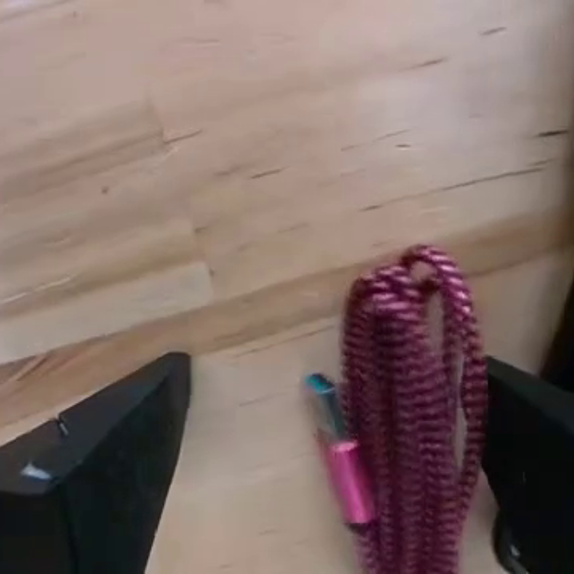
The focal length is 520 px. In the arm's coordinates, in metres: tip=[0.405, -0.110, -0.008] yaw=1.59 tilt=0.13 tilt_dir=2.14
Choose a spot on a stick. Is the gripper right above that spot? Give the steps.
Stick: at (349, 480)
Going straight down, the gripper lands at: (334, 380)
Gap right in the picture ≈ 0.004 m
Gap up in the picture ≈ -0.021 m
Picture right, in the arm's axes = (cos(yaw), sin(yaw)) = (cos(1.59), sin(1.59)) = (-0.019, 1.000)
Picture up, in the arm's axes = (-sin(yaw), cos(yaw)) = (-1.000, -0.019)
Move = gap right * picture right + gap up * picture up = 0.004 * (-0.019, 1.000) + (-0.021) * (-1.000, -0.019) = (0.021, 0.004) m
Goal = tip + move = (0.405, -0.110) + (0.021, 0.004) = (0.426, -0.106) m
Distance to move = sqrt(0.021^2 + 0.004^2) = 0.021 m
Lined up (within 0.02 m)? 0.021 >= 0.02, so no
